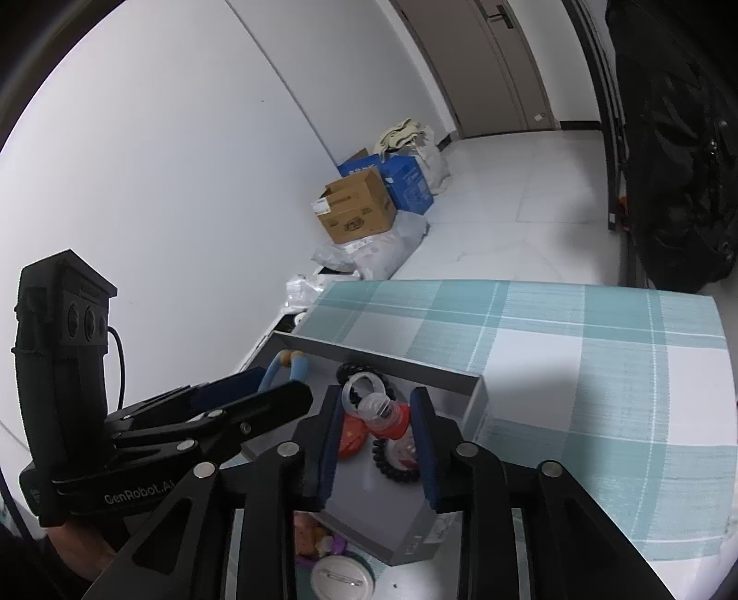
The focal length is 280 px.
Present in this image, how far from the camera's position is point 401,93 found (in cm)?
147.9

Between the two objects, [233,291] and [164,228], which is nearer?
[164,228]

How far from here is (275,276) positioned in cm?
104.7

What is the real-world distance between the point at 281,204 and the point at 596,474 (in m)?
1.167

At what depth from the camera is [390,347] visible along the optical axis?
0.832 feet

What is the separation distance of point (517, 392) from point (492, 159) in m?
1.797

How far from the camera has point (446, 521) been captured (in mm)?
120

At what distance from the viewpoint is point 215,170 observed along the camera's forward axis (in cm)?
77.3

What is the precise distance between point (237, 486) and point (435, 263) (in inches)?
40.02

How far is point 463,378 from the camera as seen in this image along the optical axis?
0.134 metres

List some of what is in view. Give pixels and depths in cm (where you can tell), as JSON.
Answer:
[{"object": "tray", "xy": [480, 406], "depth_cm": 12.7}, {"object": "blue bangle", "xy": [298, 365]}]

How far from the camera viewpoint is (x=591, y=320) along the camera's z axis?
0.174 meters

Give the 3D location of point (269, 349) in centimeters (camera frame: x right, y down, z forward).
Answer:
(-9.2, 2.5, 23.2)

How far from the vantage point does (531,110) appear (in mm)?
1473

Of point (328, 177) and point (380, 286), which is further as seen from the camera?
point (328, 177)

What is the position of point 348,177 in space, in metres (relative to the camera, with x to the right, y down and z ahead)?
(-0.117, -0.585, 1.063)

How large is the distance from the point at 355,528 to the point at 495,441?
108mm

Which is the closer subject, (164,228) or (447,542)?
(447,542)
